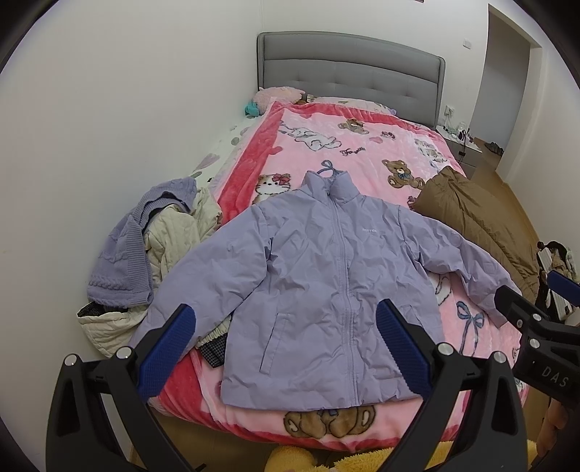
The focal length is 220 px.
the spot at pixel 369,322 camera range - 46.4 centimetres.
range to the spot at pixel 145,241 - 47.5 centimetres.
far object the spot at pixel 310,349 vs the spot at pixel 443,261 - The spot at pixel 443,261.
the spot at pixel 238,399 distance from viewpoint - 36.1 centimetres.
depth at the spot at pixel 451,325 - 45.3 centimetres.
